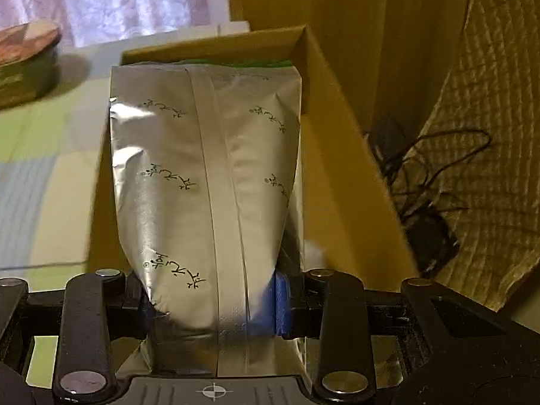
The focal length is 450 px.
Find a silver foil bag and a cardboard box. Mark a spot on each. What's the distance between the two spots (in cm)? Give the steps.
Silver foil bag: at (189, 233), depth ≈ 10.6 cm
Cardboard box: at (352, 219), depth ≈ 40.0 cm
Gap in the image plane ≈ 14.2 cm
Depth gap = 40.0 − 10.6 = 29.4 cm
Distance = √(gap in the image plane² + depth gap²) = √(14.2² + 29.4²) = 32.6 cm
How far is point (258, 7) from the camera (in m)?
0.772
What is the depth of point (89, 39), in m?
1.707
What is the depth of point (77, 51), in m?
0.774
